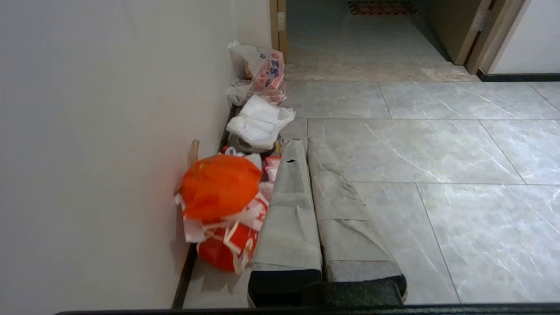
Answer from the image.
- Check whether the spot at pixel 48,241 lies at a greater depth than the spot at pixel 466,125.
[a] Yes
[b] No
- b
- Tell me the distance from the viewpoint to the spot at pixel 223,130.
[a] 1.25 m
[b] 2.26 m
- a
- How far off is the spot at pixel 301,52 from whoever took this picture?
[a] 3.90 m
[b] 5.46 m
[c] 2.78 m
[d] 1.98 m
- d
- Estimate how far from the lens the spot at pixel 464,167 is.
[a] 1.14 m
[b] 4.49 m
[c] 2.84 m
[d] 1.80 m
- a
- Depth of the spot at pixel 430,31 from the viewer?
[a] 1.45 m
[b] 0.64 m
[c] 0.96 m
[d] 2.19 m
- d
